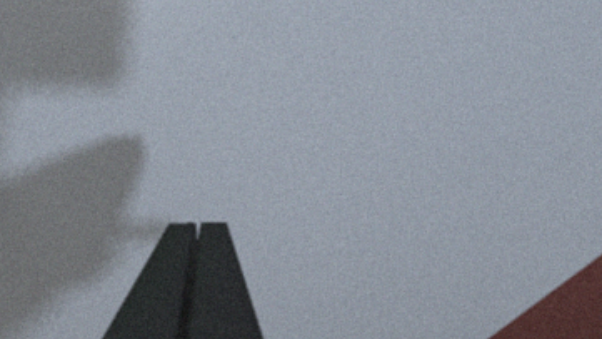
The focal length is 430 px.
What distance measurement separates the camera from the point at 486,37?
0.202 m

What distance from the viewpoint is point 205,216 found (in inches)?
9.24

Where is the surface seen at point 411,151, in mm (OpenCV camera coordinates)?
(54, -9, 232)

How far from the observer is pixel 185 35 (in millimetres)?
177

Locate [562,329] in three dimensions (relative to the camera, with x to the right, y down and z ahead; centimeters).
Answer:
(118.8, 74.7, 219.3)

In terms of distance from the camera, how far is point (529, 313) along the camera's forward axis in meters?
2.074

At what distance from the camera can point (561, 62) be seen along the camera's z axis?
8.50 inches

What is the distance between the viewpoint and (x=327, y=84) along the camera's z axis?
0.660 feet

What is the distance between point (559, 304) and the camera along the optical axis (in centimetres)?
206.5

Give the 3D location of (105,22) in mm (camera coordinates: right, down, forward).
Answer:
(-81, -60, 167)

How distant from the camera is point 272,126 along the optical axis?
20.9 centimetres

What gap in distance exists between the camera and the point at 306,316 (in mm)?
301
